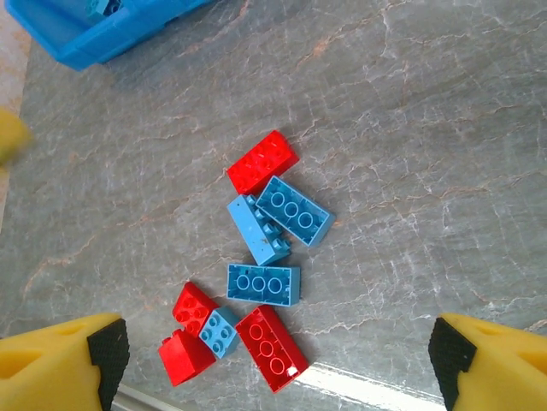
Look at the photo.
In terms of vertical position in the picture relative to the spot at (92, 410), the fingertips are further up.
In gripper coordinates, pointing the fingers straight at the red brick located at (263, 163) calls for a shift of 1.3 centimeters left and 2.9 centimeters down.
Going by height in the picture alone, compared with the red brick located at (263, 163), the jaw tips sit lower.
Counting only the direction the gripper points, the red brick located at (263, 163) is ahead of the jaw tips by 22.3 centimeters.
